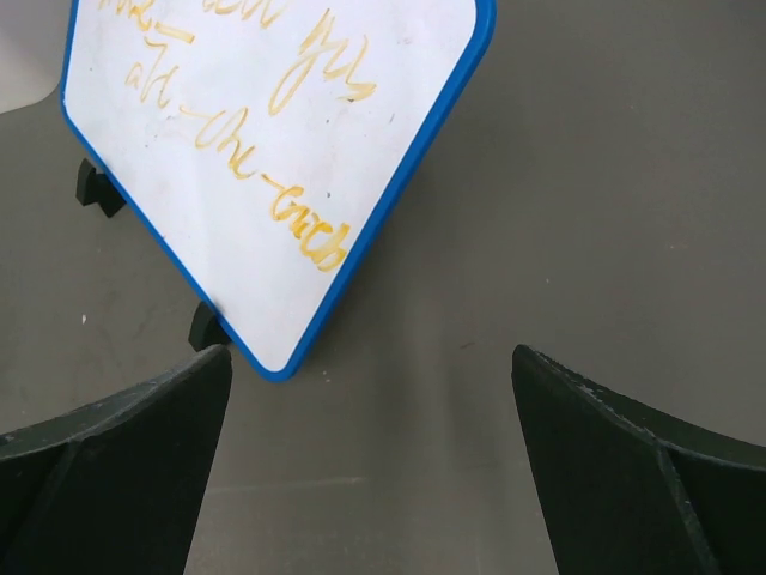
Is the gripper's aim off the whiteboard located at <265, 128> by no more than 3 cm?
(A) No
(B) Yes
Answer: (A) No
how far is the whiteboard located at <265, 128> in front of gripper along the direction its pointing
(A) 3.8 cm
(B) 2.1 cm
(C) 12.8 cm
(D) 7.0 cm
Answer: (C) 12.8 cm
